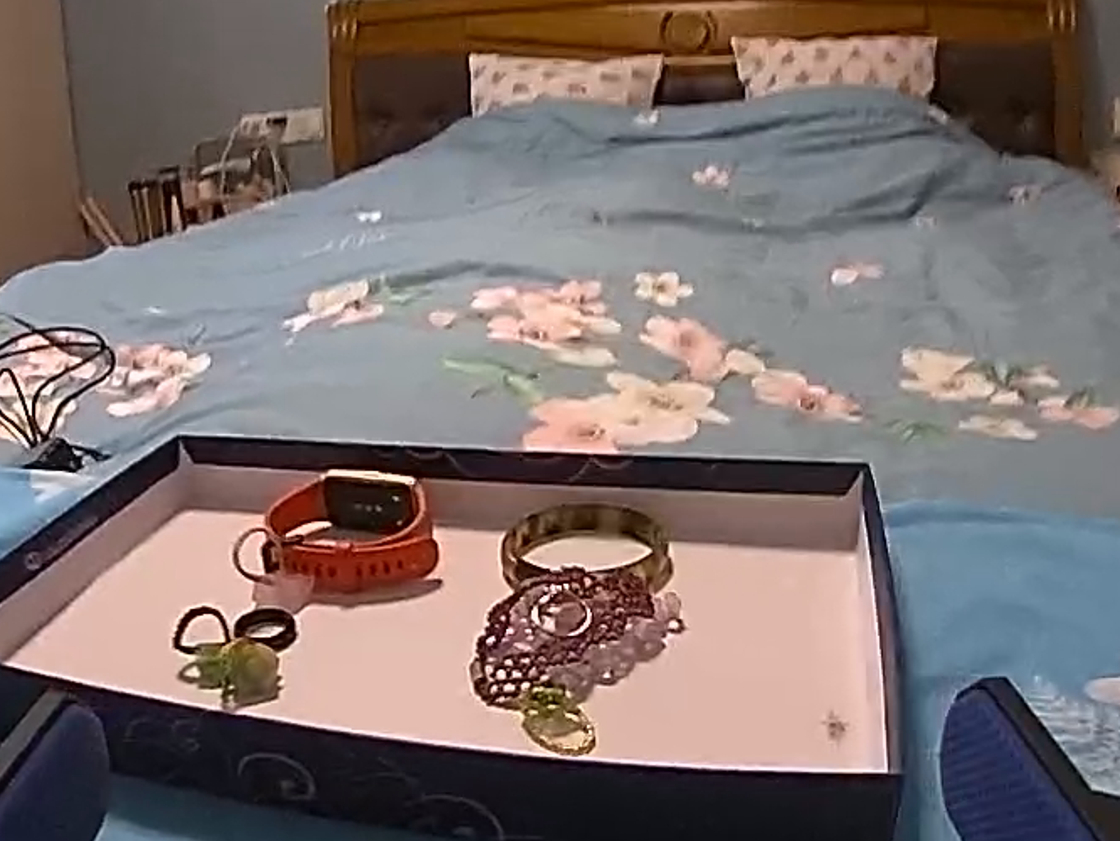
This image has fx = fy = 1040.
measured depth of the wooden headboard @ (1013, 36) (mm) = 1978
true width of the orange watch @ (359, 507) (mm) = 64
camera-to-orange watch @ (359, 507) distance (mm) = 414
d(the orange watch @ (359, 507), the wooden headboard @ (1013, 36)) (mm) = 2128
